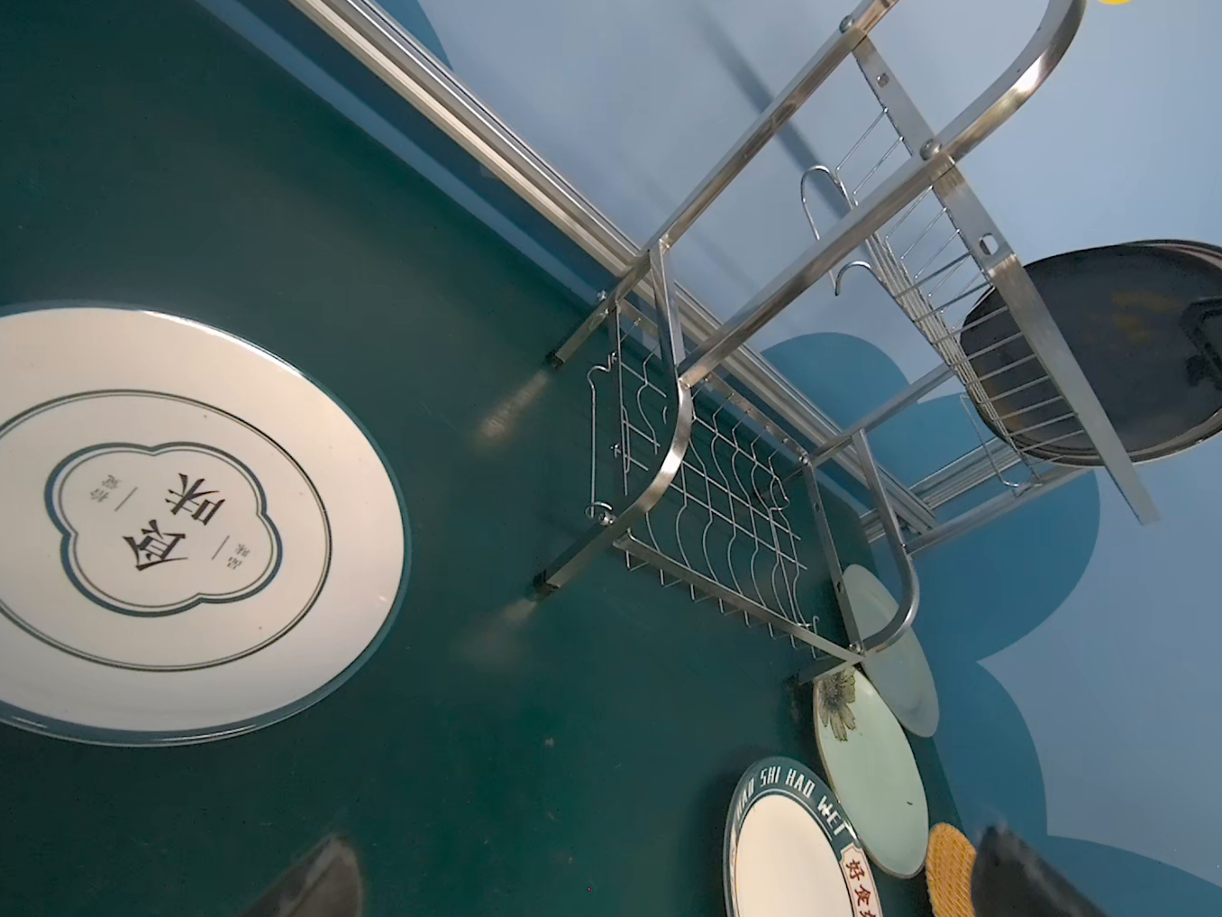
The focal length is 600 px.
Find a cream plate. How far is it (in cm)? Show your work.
Position in the image: (116, 533)
Edges: (92, 740), (134, 310)
Apparent span = √((134 − 92)² + (740 − 310)²) = 432 px
Real span ≈ 18.3 cm
Depth = focal length × real span / apparent span = 600 × 18.3 / 432 = 25.4 cm
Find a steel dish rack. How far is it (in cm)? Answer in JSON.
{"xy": [693, 514], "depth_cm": 58.8}
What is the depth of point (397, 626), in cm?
33.0
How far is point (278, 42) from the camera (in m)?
0.445
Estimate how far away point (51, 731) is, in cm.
21.5
